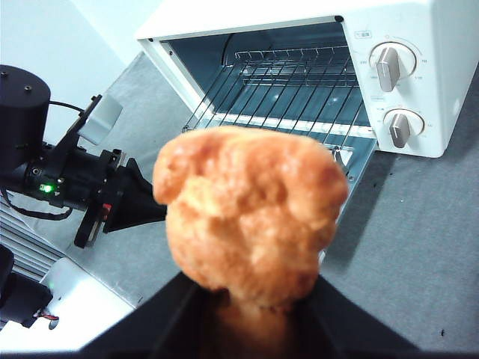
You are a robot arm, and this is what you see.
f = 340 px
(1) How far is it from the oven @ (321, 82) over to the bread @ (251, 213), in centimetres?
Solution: Roughly 47.7 centimetres.
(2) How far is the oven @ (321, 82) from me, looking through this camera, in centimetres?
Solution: I'd estimate 51.6 centimetres.
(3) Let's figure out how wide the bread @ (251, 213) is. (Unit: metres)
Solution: Around 0.044 metres, I'd say.
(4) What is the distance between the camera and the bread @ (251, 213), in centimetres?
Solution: It's about 7.9 centimetres away.
